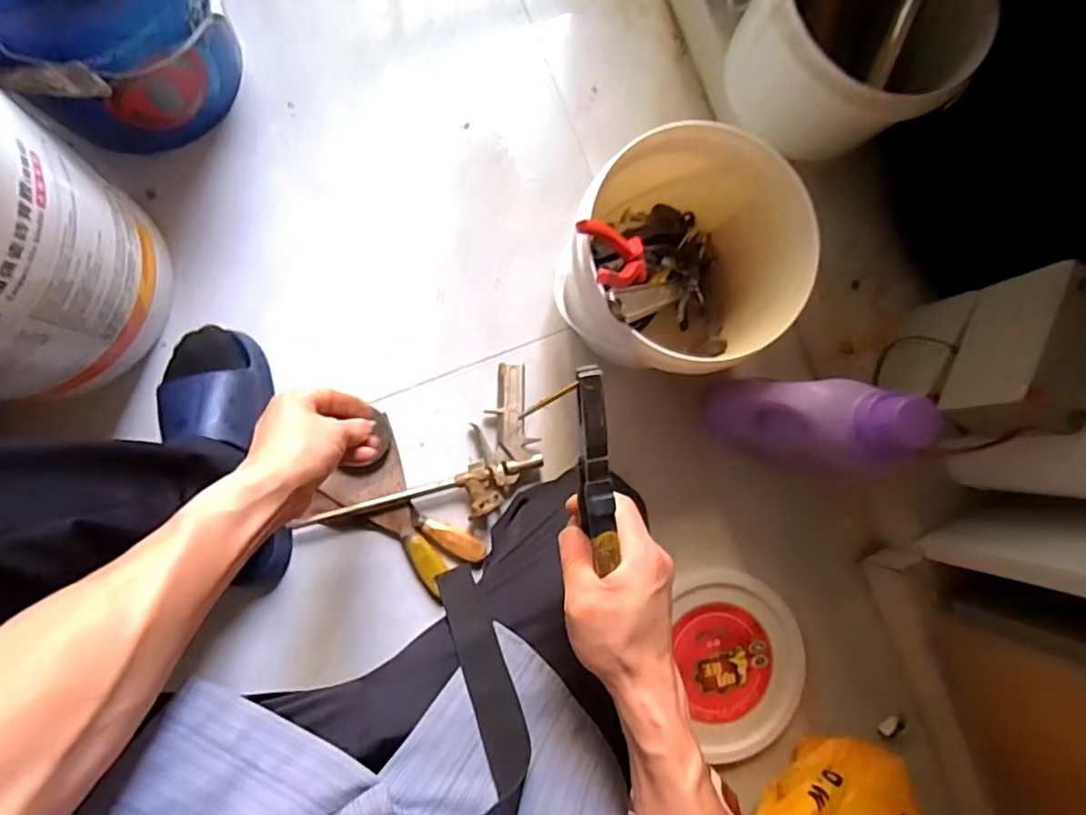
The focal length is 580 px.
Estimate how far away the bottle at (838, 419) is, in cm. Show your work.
Endpoints: (705, 423), (943, 423)
Physical size: about 24.2 cm
Size in pixels = 943 - 705 = 238 px
Distance from the camera = focal length * physical size / size in pixels = 580 * 24.2 / 238 = 59.0 cm
